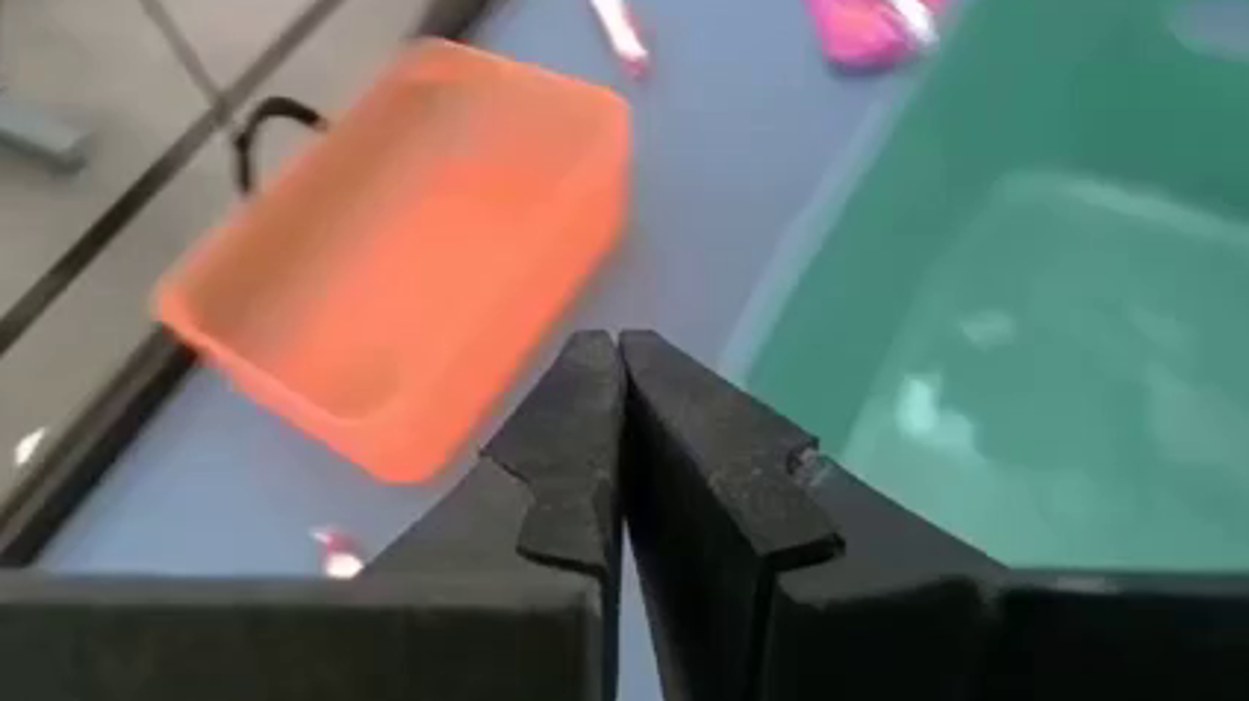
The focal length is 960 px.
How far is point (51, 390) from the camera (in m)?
1.524
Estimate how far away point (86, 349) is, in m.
1.569
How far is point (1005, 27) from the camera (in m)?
0.359
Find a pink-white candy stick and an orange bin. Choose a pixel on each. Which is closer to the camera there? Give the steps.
Pink-white candy stick: at (611, 7), depth ≈ 54.9 cm
Orange bin: at (375, 290), depth ≈ 44.5 cm
Comparison: 44.5 < 54.9
Answer: orange bin
